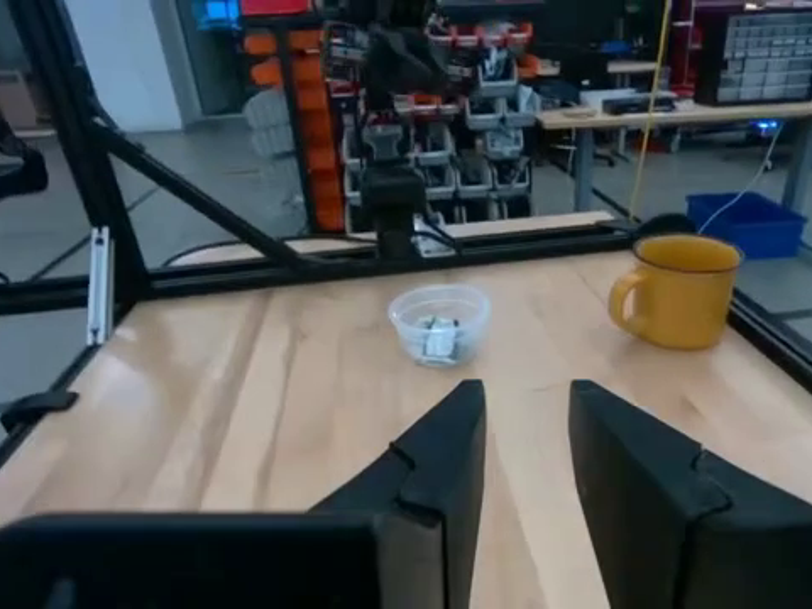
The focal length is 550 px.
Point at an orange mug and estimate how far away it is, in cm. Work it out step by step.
Position in the image: (680, 281)
Edge pixels: (623, 276), (729, 303)
Size in pixels = √((729 − 623)² + (303 − 276)²) = 109 px
Physical size ≈ 11.3 cm
Depth = focal length × physical size ÷ size in pixels = 550 × 11.3 ÷ 109 = 57.0 cm
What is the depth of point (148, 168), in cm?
66.6
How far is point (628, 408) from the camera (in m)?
0.091
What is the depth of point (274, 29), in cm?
220.5
